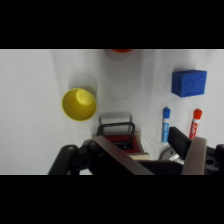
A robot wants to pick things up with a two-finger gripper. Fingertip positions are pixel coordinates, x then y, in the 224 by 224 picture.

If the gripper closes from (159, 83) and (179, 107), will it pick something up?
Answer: No

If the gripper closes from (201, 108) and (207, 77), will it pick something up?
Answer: No

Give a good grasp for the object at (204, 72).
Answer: [[176, 69], [194, 96]]

